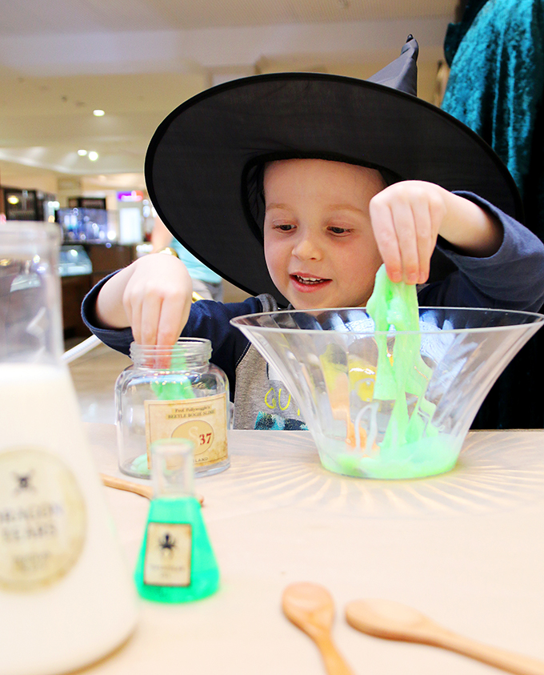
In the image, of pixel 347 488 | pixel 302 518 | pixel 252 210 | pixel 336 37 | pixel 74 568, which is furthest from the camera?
pixel 336 37

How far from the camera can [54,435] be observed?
252mm

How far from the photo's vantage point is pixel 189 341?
636 mm

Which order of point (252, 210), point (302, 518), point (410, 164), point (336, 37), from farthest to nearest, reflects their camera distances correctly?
1. point (336, 37)
2. point (252, 210)
3. point (410, 164)
4. point (302, 518)

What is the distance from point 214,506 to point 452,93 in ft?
2.96

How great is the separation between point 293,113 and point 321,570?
0.61 meters

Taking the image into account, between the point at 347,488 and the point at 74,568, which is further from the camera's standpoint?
the point at 347,488

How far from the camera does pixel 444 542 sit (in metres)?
0.38

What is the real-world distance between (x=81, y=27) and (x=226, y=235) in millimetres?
4913

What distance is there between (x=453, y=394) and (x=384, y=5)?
4.82 m

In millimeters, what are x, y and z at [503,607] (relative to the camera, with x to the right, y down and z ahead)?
(120, 140, 298)

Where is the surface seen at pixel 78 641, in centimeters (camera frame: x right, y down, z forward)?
(-8, 13, 24)

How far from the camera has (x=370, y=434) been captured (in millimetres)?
545

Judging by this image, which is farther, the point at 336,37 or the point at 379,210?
the point at 336,37

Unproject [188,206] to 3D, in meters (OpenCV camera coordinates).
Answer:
(-0.15, -0.23, 1.02)

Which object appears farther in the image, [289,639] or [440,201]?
[440,201]

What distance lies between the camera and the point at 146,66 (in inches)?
211

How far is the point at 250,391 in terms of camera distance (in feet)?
3.25

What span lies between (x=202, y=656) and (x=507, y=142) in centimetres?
93

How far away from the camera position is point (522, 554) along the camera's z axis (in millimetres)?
363

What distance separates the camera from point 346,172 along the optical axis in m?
0.86

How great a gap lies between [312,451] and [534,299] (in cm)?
39

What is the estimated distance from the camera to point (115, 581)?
26cm
